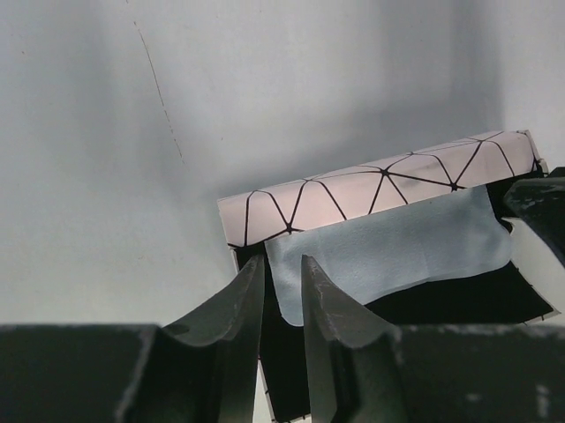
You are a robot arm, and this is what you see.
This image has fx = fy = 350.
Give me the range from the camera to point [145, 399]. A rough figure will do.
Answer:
4 cm.
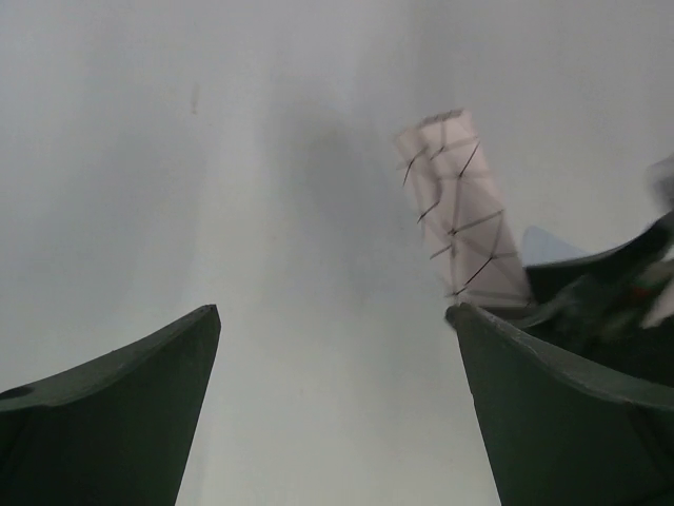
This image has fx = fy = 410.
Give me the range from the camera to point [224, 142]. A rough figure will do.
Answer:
32 cm.
